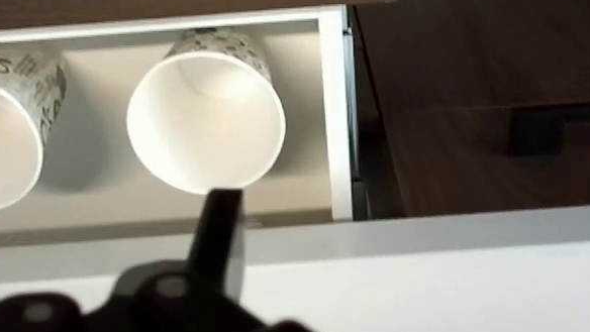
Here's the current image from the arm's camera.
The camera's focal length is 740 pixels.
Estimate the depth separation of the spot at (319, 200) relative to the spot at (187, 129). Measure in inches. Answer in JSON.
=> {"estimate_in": 4.8}
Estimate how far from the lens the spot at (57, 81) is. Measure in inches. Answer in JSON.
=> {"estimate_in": 19.3}
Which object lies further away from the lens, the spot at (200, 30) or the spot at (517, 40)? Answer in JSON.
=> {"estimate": "spot at (517, 40)"}
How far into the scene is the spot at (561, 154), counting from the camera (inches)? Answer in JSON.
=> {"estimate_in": 20.2}
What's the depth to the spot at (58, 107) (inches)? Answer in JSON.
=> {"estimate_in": 19.4}
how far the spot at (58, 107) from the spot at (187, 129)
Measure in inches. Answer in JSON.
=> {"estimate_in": 4.1}
